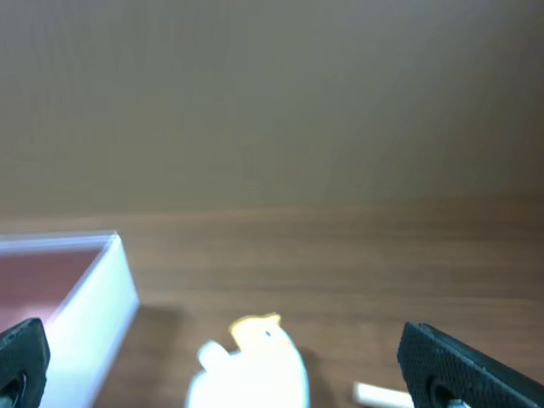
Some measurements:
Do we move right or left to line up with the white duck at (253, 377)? Right, no doubt.
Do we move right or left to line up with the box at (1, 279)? Left, no doubt.
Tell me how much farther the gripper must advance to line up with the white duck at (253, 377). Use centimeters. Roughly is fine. Still 10 centimeters.
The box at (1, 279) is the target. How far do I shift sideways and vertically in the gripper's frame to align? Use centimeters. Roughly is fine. It's 28 centimeters left and 19 centimeters down.
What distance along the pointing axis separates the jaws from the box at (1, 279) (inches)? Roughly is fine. Roughly 11 inches ahead of the tips.
